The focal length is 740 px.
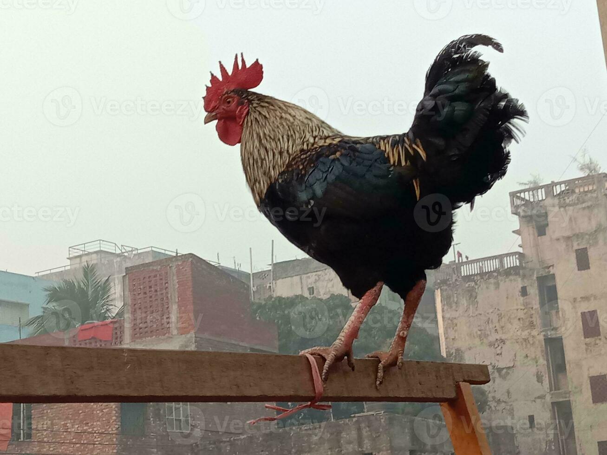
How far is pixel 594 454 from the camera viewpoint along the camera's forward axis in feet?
45.8

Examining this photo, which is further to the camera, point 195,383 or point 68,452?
point 68,452

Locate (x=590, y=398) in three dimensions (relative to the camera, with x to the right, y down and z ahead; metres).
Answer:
(5.44, 3.24, 13.95)

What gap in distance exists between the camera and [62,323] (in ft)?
53.2

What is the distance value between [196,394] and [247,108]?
931mm

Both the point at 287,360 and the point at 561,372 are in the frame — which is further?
the point at 561,372

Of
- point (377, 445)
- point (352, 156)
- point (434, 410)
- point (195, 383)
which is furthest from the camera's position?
point (434, 410)

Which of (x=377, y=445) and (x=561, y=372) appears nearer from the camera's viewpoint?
(x=377, y=445)

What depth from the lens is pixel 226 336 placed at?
1299 centimetres

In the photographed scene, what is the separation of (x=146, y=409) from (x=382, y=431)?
3.83 m

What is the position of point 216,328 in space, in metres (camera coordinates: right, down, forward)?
(-1.55, 1.80, 13.07)

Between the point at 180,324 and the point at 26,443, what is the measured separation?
3.03 metres

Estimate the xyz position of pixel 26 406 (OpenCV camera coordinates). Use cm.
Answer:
(-461, 298, 1225)

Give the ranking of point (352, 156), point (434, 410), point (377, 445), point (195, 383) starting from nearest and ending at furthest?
point (195, 383)
point (352, 156)
point (377, 445)
point (434, 410)

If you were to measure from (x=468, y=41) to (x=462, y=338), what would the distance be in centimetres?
1438

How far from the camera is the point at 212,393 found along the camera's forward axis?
1063 mm

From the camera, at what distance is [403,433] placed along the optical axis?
10.4 metres

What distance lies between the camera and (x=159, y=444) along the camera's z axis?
11.3 metres

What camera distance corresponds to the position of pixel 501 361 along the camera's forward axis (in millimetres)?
15367

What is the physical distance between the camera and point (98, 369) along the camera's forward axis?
969 mm

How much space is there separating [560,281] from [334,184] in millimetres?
14138

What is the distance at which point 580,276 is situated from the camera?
14.4 meters

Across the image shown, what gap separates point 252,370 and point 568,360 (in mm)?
14342
